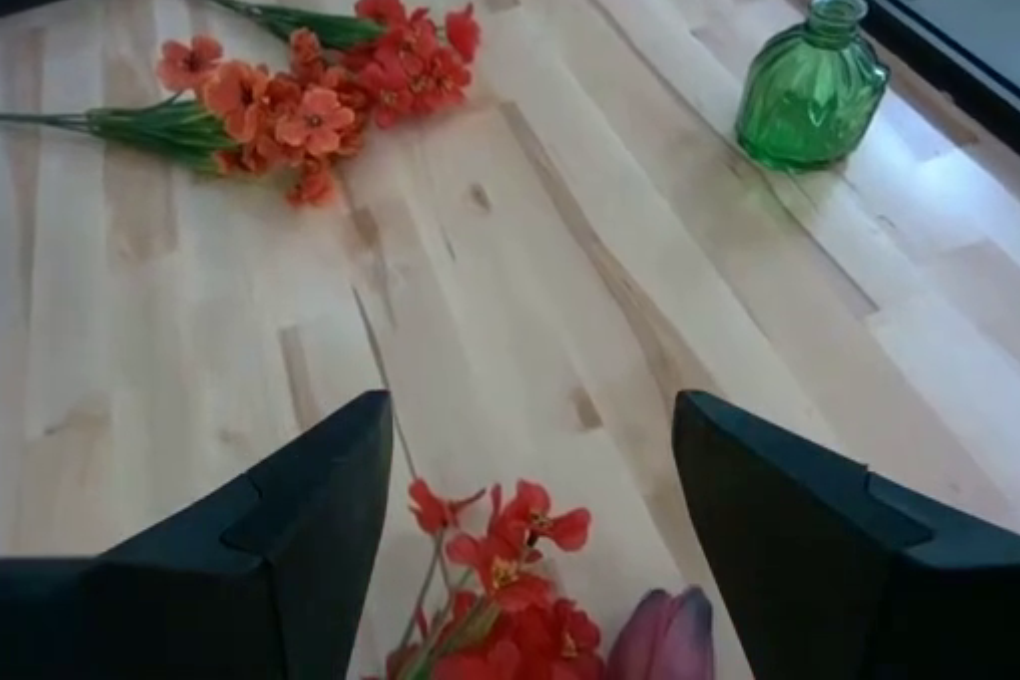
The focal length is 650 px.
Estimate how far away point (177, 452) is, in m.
0.304
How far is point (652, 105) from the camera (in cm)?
40.0
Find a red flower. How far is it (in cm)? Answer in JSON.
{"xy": [435, 510], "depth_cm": 27.0}
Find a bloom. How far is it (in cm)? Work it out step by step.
Position in the image: (662, 650)
Edges: (622, 633), (710, 633)
Size in pixels = 710 − 622 = 88 px
Real size ≈ 3.0 cm
Distance from the camera = focal length × real size ÷ size in pixels = 650 × 3.0 ÷ 88 = 22.2 cm
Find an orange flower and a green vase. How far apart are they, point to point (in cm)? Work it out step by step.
Orange flower: pixel (185, 67), depth ≈ 35.1 cm
Green vase: pixel (818, 71), depth ≈ 32.1 cm
Difference across the image ≈ 33.0 cm
Depth difference = 35.1 − 32.1 = 3.0 cm
Distance = √(difference across the image² + depth difference²) = √(33.0² + 3.0²) = 33.1 cm
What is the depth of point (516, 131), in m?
0.400
